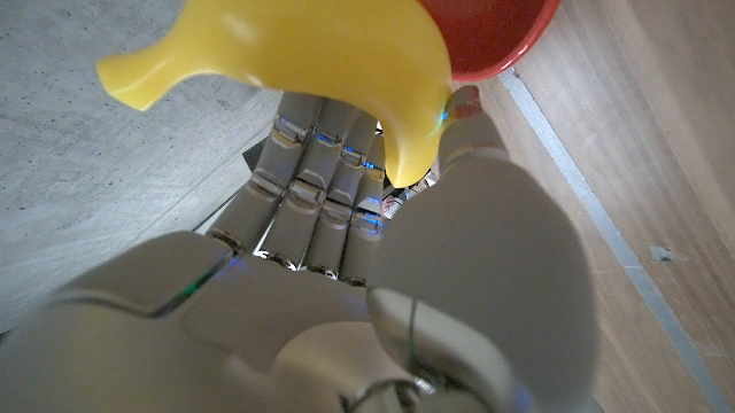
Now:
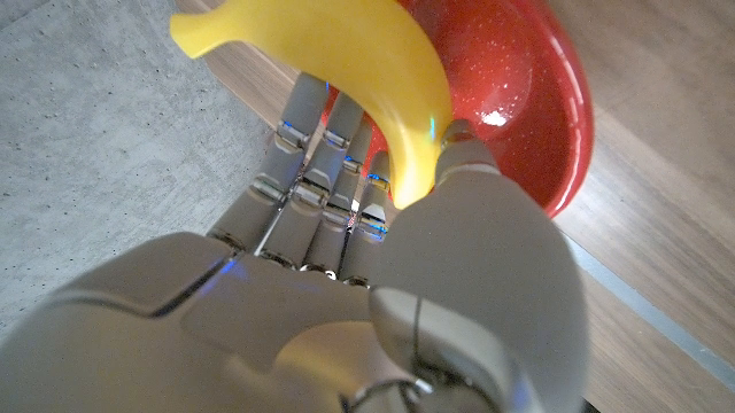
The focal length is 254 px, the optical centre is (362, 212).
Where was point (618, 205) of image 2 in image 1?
[592, 81]
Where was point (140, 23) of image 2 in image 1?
out of view
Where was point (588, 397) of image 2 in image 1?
hidden
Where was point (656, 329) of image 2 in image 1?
[588, 217]
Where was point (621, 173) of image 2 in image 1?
[604, 42]
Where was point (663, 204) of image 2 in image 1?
[626, 78]
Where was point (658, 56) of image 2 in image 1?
out of view
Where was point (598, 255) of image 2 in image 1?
[565, 139]
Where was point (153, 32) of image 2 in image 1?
out of view
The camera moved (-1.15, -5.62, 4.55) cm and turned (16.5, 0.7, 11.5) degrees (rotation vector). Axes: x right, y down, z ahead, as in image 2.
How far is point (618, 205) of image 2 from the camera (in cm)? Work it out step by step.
In image 1: (592, 81)
Lens distortion: small, but non-square pixels can throw off triangulation
Estimated depth ≈ 15.1 cm
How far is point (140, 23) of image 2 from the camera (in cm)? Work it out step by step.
In image 1: out of view, so can't triangulate
Estimated depth ≈ 33.3 cm
